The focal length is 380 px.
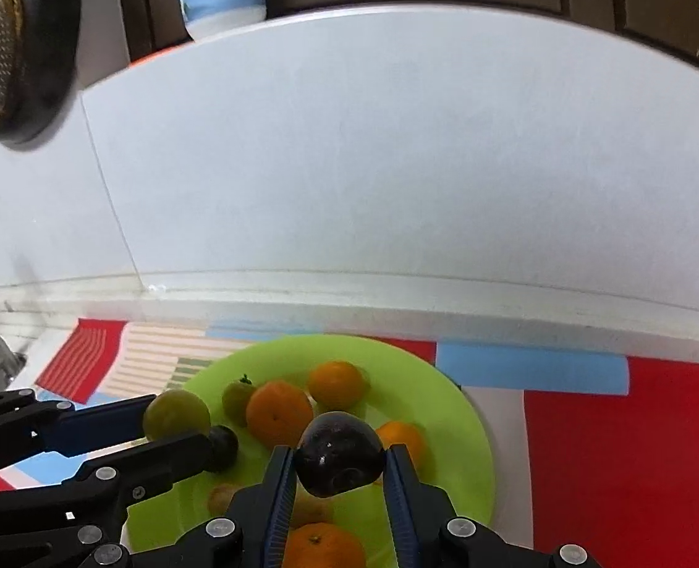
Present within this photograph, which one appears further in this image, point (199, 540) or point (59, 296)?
point (59, 296)

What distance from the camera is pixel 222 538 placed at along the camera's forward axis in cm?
6.3

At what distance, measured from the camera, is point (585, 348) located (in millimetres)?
246

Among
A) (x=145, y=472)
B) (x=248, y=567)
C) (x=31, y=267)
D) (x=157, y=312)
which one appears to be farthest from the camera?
(x=31, y=267)

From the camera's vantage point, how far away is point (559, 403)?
0.226m

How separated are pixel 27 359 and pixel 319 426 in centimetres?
44.6

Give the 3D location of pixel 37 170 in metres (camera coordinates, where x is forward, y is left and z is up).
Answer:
(0.275, 0.305, 0.132)

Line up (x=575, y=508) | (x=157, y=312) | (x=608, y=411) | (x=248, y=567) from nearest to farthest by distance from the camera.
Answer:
(x=248, y=567) → (x=575, y=508) → (x=608, y=411) → (x=157, y=312)

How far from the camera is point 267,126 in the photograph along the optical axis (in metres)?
0.231

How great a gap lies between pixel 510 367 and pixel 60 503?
0.268 metres

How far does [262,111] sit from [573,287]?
244 millimetres

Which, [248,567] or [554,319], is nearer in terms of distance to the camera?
[248,567]

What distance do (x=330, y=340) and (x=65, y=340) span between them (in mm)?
294

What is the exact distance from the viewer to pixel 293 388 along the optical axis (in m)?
0.216

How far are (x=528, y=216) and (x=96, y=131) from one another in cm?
33.2

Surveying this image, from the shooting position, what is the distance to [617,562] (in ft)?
0.419

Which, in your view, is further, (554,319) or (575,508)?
(554,319)

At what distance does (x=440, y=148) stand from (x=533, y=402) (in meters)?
0.178

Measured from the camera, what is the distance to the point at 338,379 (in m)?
0.230

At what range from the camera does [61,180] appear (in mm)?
277

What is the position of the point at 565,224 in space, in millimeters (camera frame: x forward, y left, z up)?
(222, -142, 45)

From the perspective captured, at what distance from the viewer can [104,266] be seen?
0.328 meters

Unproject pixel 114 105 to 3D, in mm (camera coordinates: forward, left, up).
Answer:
(232, 177, 149)
